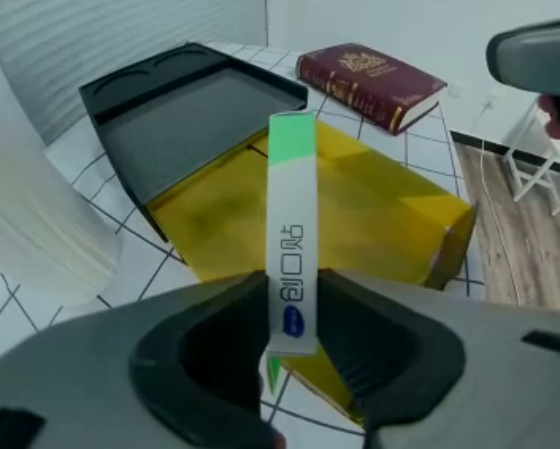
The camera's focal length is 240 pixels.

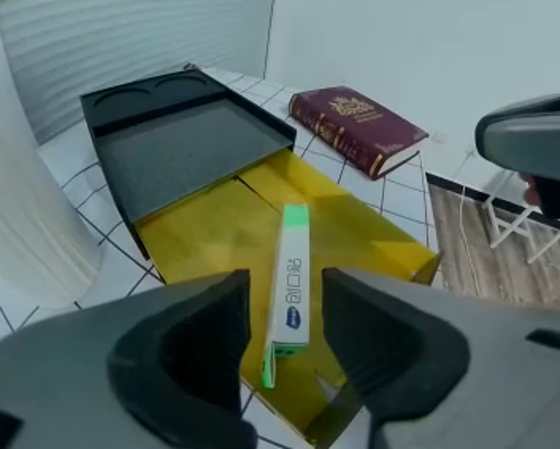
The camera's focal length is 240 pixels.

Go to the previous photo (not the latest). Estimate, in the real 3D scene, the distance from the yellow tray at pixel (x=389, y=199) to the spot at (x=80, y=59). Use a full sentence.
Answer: The vector from the yellow tray at pixel (x=389, y=199) to the spot at (x=80, y=59) has a length of 21.9 inches.
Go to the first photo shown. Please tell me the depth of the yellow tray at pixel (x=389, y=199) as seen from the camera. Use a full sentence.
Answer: The yellow tray at pixel (x=389, y=199) sits 9.5 inches from the camera.
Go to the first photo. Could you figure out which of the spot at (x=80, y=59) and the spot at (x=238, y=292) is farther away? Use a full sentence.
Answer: As for the spot at (x=80, y=59) and the spot at (x=238, y=292), the farther away is the spot at (x=80, y=59).
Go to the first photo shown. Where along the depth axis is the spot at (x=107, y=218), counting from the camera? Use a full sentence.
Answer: The estimated depth of the spot at (x=107, y=218) from the camera is 9.4 inches.
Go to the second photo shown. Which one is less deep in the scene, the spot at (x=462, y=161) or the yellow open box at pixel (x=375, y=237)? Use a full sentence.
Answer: Comparing how far the spot at (x=462, y=161) and the yellow open box at pixel (x=375, y=237) are from the camera, the nearer is the yellow open box at pixel (x=375, y=237).
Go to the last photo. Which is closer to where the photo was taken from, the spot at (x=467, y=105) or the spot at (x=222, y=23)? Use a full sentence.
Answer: The spot at (x=467, y=105) and the spot at (x=222, y=23) differ in depth, and the closer of them is the spot at (x=222, y=23).
